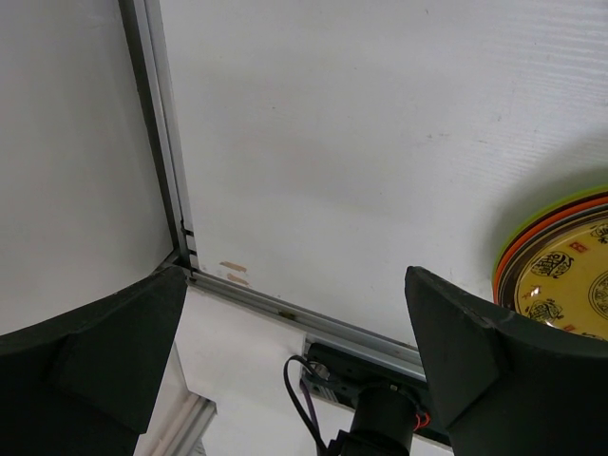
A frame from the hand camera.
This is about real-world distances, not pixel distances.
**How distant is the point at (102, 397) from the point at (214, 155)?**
24.8 cm

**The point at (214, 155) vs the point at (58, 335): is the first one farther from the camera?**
yes

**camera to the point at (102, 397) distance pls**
8.9 cm

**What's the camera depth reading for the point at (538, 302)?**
24.8 cm

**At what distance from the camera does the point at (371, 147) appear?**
25.6 cm

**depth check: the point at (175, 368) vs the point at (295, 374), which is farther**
the point at (175, 368)

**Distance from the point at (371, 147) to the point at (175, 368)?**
48.0 cm

